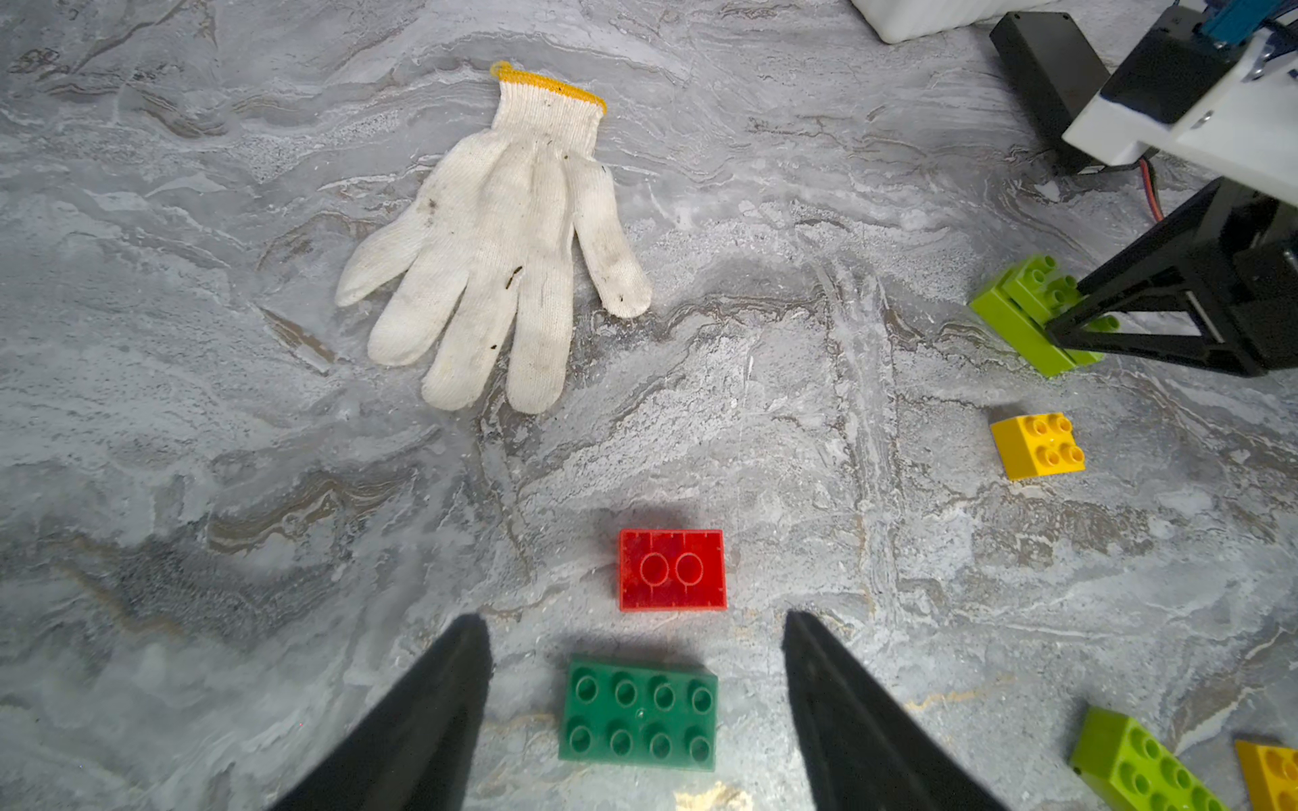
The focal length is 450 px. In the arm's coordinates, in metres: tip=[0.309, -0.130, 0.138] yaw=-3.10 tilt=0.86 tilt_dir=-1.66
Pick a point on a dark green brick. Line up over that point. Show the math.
Dark green brick: at (637, 714)
Spot straight below the gripper: (599, 608)
Offset right in the image ≈ 0.015 m
Offset up in the image ≈ -0.037 m
Image right, in the arm's axes = (cos(yaw), sin(yaw)) = (cos(-3.10), sin(-3.10)) = (-0.999, -0.042)
Image up, in the arm's axes = (-sin(yaw), cos(yaw)) = (0.042, -0.999)
Move = offset right × image right + offset up × image up = 0.015 × (-0.999, -0.042) + (-0.037) × (0.042, -0.999) = (-0.017, 0.036) m
New position = tip + move = (0.309, -0.130) + (-0.017, 0.036) = (0.292, -0.094) m
Distance to move = √((-0.017)² + 0.036²) = 0.040 m
Lined up before moving (within 0.02 m)? 0.040 ≥ 0.02, so no
